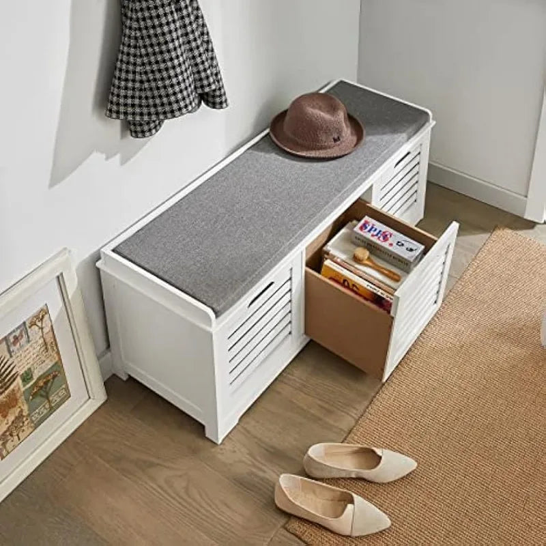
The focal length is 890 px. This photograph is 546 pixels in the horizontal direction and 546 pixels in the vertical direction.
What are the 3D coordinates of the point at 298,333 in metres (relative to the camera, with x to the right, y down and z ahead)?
(0.06, 0.15, 2.25)

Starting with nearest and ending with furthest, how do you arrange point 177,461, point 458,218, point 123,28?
point 123,28
point 177,461
point 458,218

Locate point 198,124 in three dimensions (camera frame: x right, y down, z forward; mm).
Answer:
(-177, -352, 2113)

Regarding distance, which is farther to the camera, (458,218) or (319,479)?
(458,218)

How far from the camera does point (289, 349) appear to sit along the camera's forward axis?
224cm

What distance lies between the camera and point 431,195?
9.16ft

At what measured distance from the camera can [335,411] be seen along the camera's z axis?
85.7 inches

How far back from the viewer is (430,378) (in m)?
2.24

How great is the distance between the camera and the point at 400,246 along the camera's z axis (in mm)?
2162

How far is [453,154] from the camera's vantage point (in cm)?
273

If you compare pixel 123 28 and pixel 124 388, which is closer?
pixel 123 28

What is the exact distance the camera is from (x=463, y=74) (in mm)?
2543

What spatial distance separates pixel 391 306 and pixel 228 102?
0.62 meters

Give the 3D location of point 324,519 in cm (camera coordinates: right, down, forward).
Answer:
(11, 53, 191)

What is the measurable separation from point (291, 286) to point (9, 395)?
0.68 meters

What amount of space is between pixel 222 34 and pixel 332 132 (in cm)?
38

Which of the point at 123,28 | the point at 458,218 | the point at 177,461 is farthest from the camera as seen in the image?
the point at 458,218

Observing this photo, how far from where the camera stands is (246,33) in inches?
84.4

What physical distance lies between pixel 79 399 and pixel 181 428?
252mm

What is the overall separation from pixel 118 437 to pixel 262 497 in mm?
380

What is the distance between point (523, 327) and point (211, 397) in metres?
0.89

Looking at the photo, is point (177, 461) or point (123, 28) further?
point (177, 461)

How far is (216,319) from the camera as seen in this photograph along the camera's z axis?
1873 mm
